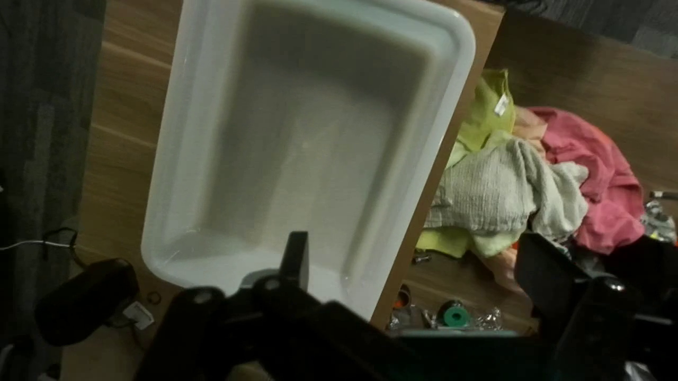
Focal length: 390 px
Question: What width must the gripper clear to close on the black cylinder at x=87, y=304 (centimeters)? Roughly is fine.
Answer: Maybe 12cm.

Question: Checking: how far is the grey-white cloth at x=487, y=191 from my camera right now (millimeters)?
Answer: Approximately 652mm.

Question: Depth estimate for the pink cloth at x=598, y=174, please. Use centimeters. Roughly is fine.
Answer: Around 67cm.

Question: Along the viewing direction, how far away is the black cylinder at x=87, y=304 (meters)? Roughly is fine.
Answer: Roughly 0.74m.

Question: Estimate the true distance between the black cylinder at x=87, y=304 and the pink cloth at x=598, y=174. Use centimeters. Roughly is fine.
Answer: About 96cm apart.

